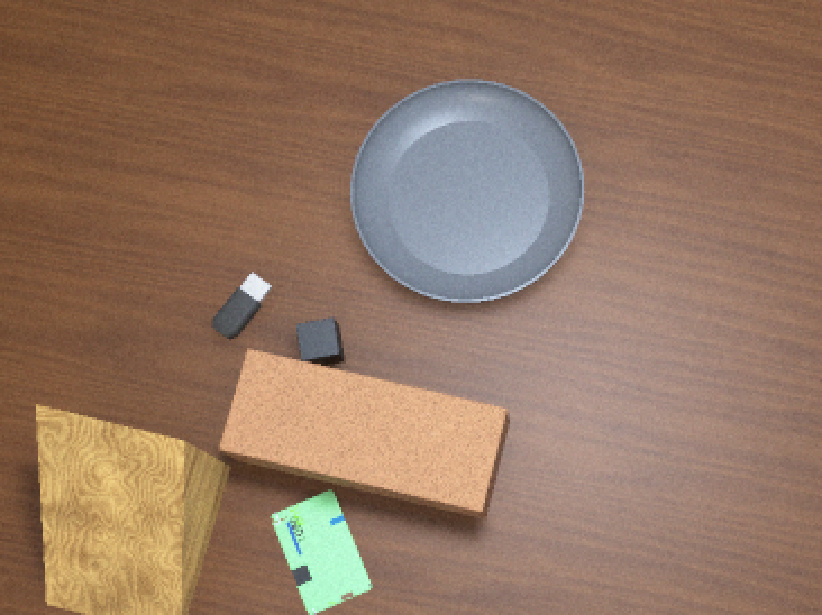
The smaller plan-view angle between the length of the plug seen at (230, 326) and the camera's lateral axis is 53°.
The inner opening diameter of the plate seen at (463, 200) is 18.8 cm.
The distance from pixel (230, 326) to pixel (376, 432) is 16.6 cm.
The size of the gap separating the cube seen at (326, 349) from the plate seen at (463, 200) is 5.6 cm.
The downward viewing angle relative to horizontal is 74°.
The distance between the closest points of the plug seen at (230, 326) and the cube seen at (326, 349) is 4.0 cm.
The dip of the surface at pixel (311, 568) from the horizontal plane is 0°.
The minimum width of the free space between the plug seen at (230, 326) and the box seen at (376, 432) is 3.2 cm.
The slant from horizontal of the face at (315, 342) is 0°.
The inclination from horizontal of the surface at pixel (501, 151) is 0°.
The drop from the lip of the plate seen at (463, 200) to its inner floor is 2.0 cm.
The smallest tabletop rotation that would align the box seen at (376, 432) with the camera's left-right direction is 15°.
